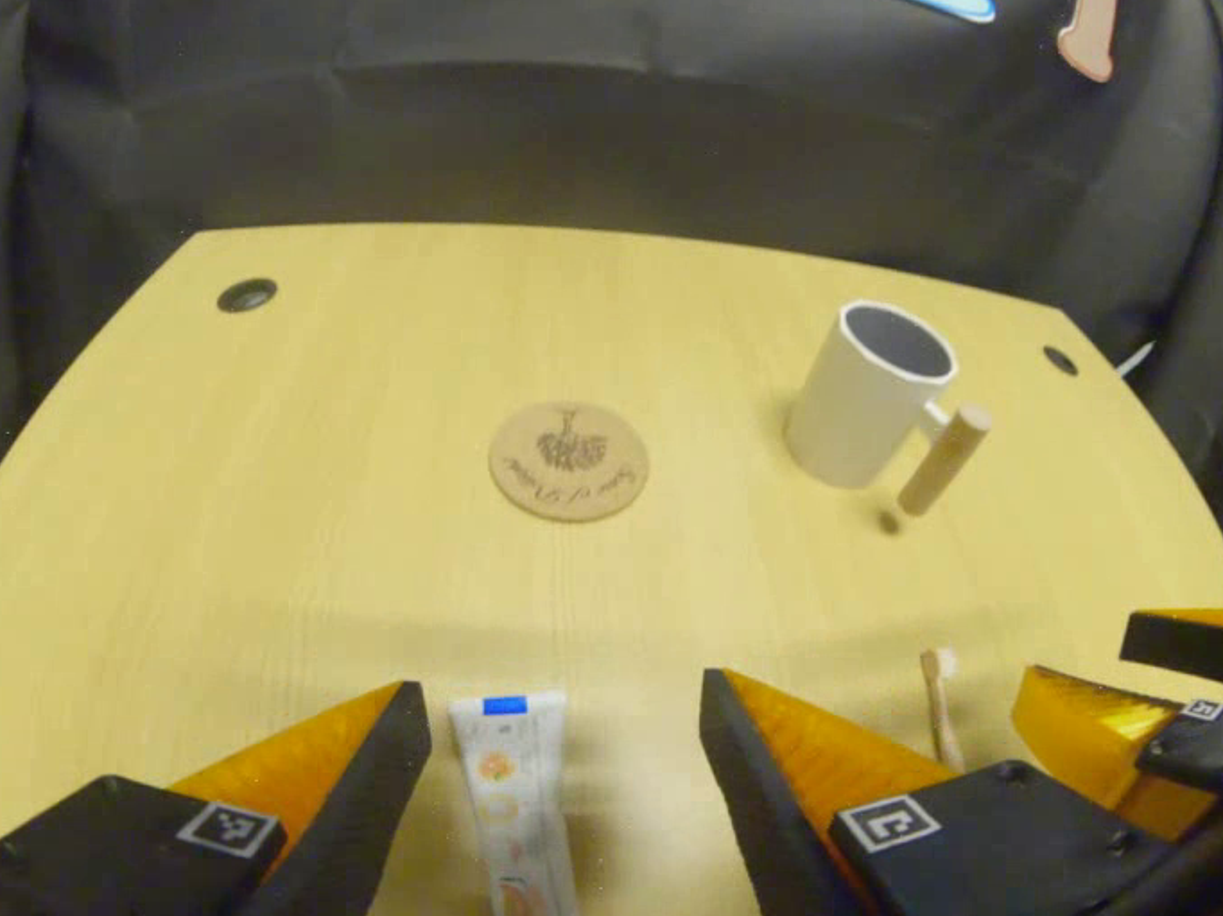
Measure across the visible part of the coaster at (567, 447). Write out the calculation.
True span ≈ 9.7 cm
Edges: (490, 461), (646, 461)
Span in the image = 646 - 490 = 156 px
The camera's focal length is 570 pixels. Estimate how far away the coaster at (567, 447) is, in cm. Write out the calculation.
Depth = focal length × true span / span in the image = 570 × 9.7 / 156 = 35.4 cm
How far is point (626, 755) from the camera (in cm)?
21.9
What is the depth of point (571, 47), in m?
0.469
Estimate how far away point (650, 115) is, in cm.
52.0
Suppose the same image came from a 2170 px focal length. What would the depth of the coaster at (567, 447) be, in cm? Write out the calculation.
Depth = focal length × true span / span in the image = 2170 × 9.7 / 156 = 134.9 cm
